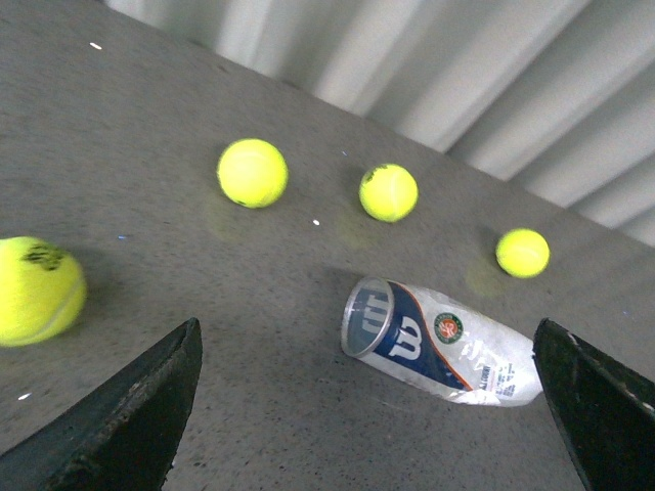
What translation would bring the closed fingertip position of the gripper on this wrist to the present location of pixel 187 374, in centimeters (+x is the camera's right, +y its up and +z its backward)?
(-4.0, -0.6, 1.1)

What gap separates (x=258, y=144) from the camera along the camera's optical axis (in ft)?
1.28

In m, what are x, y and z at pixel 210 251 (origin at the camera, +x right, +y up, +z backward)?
(-0.107, 0.000, -0.375)

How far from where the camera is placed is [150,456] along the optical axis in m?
0.08

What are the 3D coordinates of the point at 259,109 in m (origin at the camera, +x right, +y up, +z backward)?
(-0.086, 0.182, -0.522)

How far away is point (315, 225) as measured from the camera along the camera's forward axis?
45.7 centimetres

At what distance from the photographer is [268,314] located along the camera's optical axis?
368mm

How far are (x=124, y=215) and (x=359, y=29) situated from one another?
1.220 feet

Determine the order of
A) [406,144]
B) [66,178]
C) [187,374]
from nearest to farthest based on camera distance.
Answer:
[187,374] < [66,178] < [406,144]

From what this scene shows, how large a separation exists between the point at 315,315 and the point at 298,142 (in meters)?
0.24

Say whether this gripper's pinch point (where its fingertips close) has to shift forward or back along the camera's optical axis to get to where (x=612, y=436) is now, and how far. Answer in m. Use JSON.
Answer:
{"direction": "back", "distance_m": 0.025}

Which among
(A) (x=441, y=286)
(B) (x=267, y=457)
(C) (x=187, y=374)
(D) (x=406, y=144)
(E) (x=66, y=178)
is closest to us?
(C) (x=187, y=374)

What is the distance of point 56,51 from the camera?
417mm

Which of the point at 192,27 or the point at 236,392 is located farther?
the point at 192,27

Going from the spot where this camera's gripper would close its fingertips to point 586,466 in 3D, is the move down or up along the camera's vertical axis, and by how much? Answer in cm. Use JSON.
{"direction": "down", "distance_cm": 2.3}

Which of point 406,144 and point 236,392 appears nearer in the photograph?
point 236,392

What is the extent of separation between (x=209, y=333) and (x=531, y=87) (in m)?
0.58

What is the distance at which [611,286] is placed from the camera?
716 millimetres

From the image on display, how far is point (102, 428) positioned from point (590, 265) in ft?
2.73

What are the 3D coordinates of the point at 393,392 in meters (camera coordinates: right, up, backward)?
(0.063, -0.133, -0.385)

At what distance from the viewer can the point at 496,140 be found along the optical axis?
669mm

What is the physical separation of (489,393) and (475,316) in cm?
7.0

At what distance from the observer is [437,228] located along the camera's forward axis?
564mm

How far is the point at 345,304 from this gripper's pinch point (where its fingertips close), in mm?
316

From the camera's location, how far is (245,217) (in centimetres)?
41.5

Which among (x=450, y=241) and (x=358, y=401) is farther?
(x=450, y=241)
